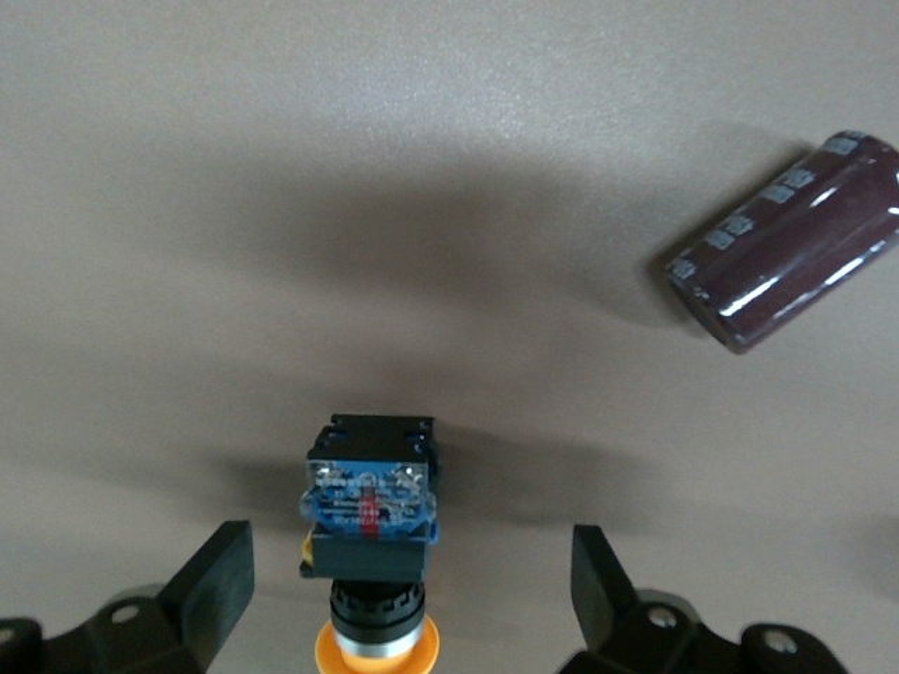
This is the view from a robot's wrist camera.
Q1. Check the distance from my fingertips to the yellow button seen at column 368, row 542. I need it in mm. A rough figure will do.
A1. 20

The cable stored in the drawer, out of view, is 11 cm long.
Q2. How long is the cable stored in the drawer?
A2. The cable in the drawer is 11 cm long.

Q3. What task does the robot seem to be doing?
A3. It seems to be lining up its open gripper to pick up the part between its fingers.

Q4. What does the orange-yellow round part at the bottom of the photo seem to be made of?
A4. It seems to be made of plastic.

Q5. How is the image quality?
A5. Slightly soft and grainy, with dim, uneven light

